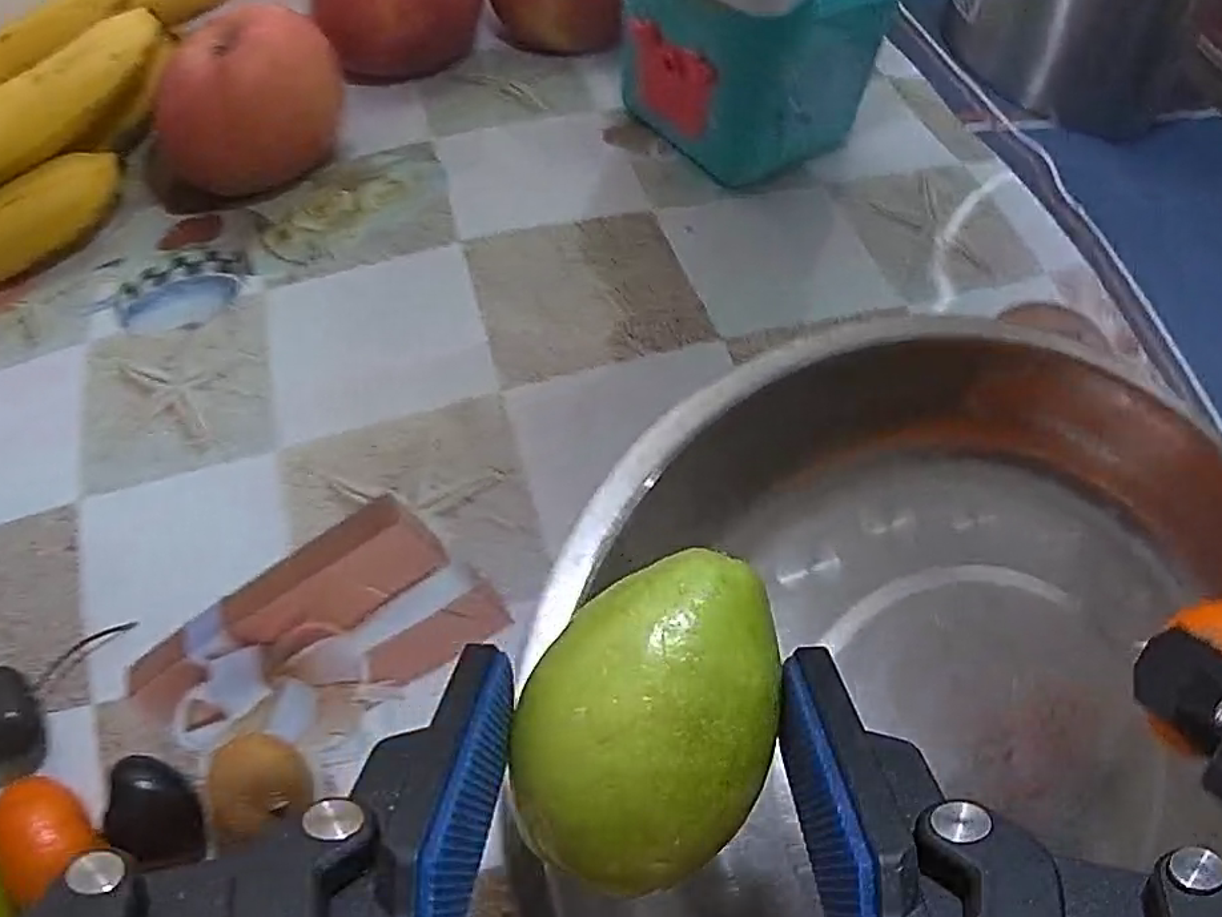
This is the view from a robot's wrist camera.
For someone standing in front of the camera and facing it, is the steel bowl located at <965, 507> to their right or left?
left
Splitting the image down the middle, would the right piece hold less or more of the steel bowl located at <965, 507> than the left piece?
more
